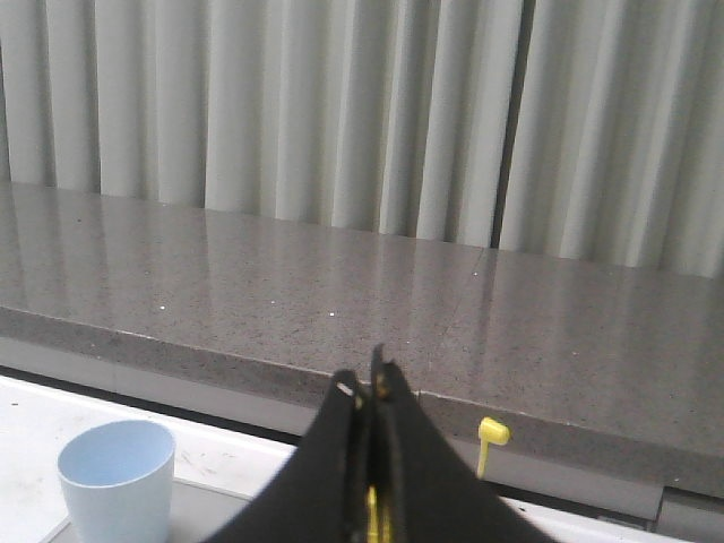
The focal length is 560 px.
What is the depth value of pixel <306, 513>? (in m) A rough figure will do.
Answer:
0.07 metres
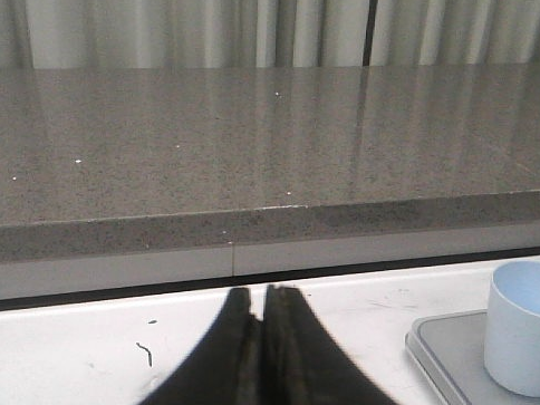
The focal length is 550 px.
What is the depth value of pixel <206, 182>? (in m) A rough figure will do.
Answer:
0.62 metres
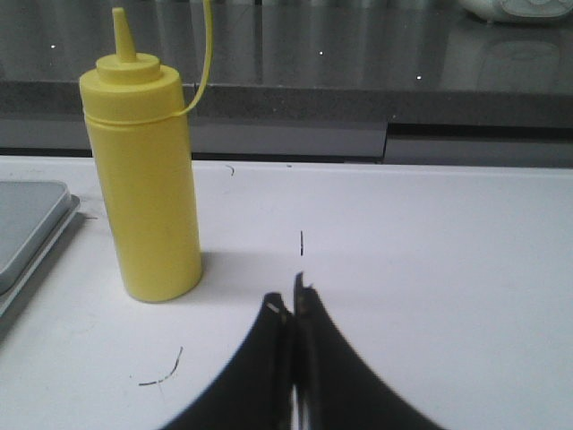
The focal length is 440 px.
What is the depth value of pixel <113, 122>? (in m) A rough figure will do.
Answer:
0.26 metres
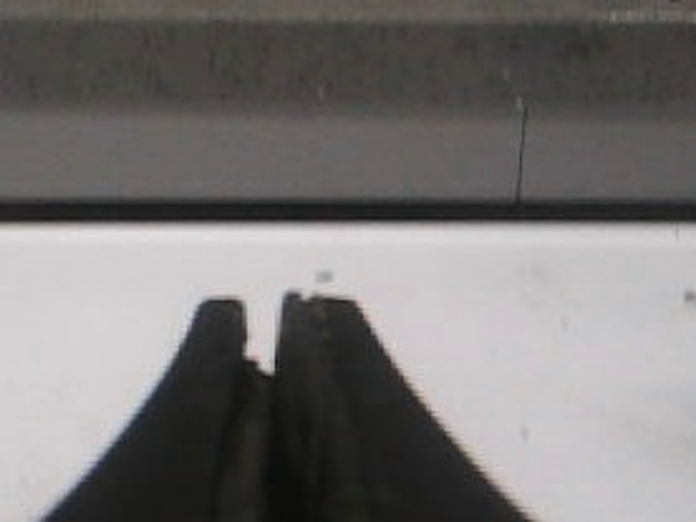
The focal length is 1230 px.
What is the depth value of pixel <619, 455>? (in m) A rough figure will do.
Answer:
0.42 metres
